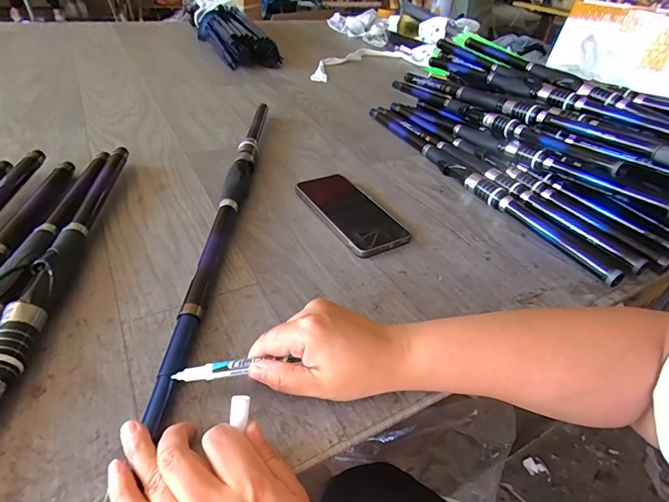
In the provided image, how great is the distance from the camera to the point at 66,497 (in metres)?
0.240

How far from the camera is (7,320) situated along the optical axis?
30.3 cm

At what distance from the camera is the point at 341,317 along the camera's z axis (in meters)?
0.289

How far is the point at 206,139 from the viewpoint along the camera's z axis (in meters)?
0.640

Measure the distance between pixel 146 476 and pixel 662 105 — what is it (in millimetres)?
764

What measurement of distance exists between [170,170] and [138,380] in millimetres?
341

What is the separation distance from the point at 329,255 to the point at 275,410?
0.187 m

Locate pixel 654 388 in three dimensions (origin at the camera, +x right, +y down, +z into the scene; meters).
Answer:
(0.225, 0.096, 0.279)

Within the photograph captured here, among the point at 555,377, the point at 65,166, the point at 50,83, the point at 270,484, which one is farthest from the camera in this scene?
the point at 50,83

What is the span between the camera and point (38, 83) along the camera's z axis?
0.769 meters

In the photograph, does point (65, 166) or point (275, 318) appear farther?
point (65, 166)

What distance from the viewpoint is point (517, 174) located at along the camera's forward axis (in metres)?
0.582

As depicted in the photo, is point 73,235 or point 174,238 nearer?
point 73,235

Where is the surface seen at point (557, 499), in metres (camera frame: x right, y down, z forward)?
(0.556, 0.619, 0.992)

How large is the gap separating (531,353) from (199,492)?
0.770 feet

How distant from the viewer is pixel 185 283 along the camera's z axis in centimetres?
38.4

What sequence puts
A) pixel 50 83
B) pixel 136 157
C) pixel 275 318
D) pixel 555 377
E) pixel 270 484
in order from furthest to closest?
pixel 50 83 > pixel 136 157 > pixel 275 318 > pixel 555 377 > pixel 270 484

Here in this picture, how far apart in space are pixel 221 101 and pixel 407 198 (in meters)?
0.460

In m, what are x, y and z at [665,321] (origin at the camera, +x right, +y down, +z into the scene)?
(0.249, 0.053, 0.299)

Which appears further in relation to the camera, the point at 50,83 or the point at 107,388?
the point at 50,83

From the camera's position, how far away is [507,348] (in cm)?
29.0

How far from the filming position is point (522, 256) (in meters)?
0.461

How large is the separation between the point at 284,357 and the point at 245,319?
0.083m
